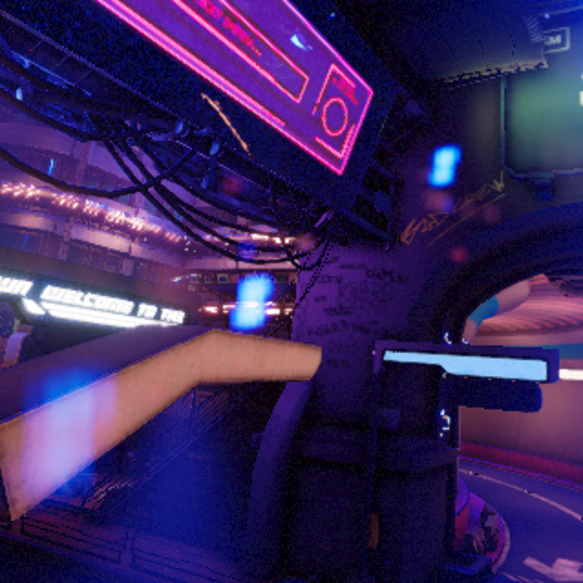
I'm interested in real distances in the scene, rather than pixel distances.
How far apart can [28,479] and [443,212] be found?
1927 cm

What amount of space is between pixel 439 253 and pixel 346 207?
4332 millimetres

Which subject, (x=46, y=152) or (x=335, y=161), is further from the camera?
(x=46, y=152)

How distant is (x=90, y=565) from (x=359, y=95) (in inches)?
636

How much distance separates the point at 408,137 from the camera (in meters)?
20.5

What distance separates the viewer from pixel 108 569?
19290mm

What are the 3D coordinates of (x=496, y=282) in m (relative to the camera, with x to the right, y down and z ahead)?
(8.21, -0.41, 22.51)

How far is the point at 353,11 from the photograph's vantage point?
14.5 metres

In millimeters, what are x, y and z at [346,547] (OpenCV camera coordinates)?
(1854, 7799, 19090)

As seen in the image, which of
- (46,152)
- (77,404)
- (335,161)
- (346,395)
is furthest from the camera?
(46,152)

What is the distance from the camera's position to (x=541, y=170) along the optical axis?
17.2 metres

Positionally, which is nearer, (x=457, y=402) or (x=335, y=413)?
(x=457, y=402)

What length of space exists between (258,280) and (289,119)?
2703 centimetres

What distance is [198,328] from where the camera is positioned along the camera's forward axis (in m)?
1.91

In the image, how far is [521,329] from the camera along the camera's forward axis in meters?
48.2

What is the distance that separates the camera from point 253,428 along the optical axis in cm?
2867

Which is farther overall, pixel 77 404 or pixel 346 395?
pixel 346 395

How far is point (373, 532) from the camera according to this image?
55.7 ft

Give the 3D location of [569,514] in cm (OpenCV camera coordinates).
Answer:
(1574, 1237, 3275)

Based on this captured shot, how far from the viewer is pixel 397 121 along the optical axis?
2028 centimetres

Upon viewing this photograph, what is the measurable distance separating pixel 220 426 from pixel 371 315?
12134 millimetres

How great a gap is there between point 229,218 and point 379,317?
25.1m

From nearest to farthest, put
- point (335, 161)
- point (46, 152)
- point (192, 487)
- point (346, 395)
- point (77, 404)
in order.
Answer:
1. point (77, 404)
2. point (335, 161)
3. point (346, 395)
4. point (192, 487)
5. point (46, 152)
